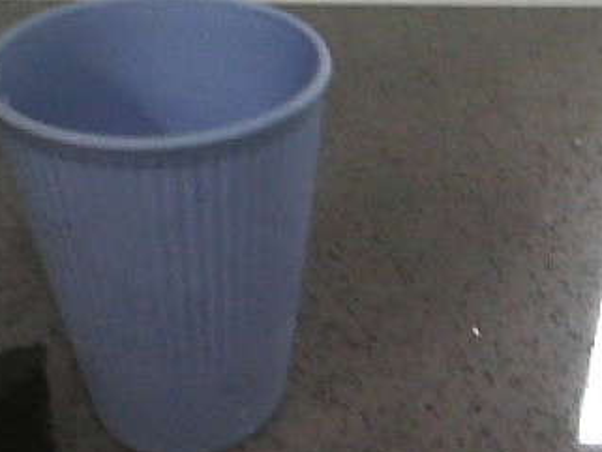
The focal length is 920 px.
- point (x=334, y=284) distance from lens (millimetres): 327
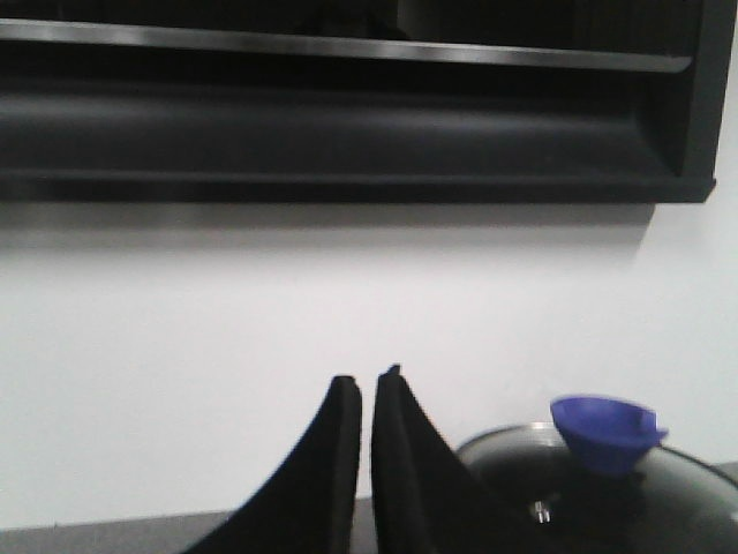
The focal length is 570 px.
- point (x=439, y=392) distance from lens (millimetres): 570
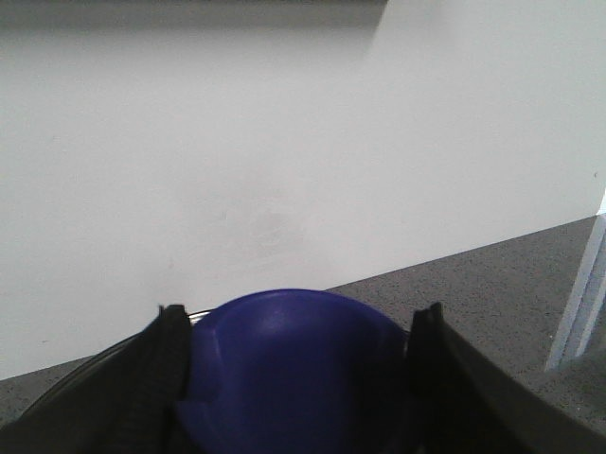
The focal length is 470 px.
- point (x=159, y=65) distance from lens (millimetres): 323
